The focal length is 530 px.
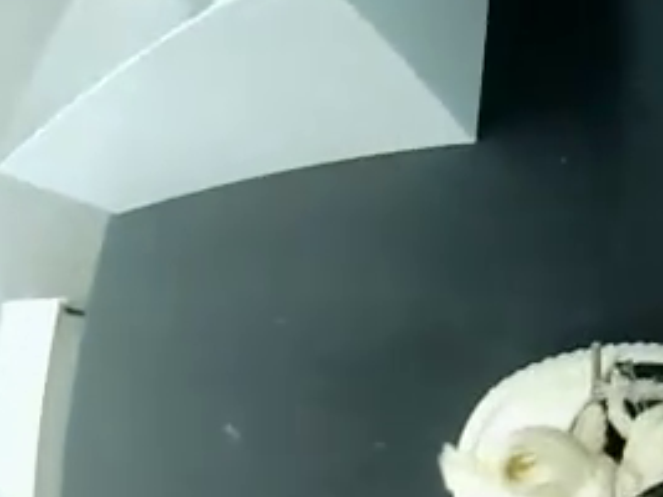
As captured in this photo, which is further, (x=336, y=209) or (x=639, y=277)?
(x=336, y=209)

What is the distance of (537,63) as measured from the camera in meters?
0.271

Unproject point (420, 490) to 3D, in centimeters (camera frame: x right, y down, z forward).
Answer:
(4.3, 11.3, 22.6)

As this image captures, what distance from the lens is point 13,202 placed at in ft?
3.705

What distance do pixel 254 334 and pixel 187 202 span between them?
0.501ft

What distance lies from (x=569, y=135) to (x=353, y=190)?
0.425 feet

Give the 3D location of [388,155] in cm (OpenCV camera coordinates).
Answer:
(3.3, -5.6, 30.9)

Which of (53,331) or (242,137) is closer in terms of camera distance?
(242,137)

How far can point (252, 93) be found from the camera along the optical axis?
0.871 feet

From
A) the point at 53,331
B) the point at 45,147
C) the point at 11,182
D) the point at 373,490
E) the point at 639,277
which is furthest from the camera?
the point at 11,182

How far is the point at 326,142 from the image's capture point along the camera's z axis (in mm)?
311

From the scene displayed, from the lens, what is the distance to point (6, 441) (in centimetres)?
91.5

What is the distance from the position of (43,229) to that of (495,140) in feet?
3.990

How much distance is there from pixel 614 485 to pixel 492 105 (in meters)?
0.214

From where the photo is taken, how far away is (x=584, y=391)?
0.492ft

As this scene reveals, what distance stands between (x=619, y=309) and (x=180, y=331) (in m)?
0.299

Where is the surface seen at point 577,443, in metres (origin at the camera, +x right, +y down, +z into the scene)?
(0.072, 0.053, 0.134)

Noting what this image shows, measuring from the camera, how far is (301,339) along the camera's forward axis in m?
0.302

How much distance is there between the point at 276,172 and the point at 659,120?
24.3cm

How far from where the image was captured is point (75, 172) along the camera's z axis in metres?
0.399

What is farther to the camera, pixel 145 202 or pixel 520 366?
pixel 145 202

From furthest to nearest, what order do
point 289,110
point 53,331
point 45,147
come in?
point 53,331 > point 45,147 > point 289,110

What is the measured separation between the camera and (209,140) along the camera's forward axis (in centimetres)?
32.8
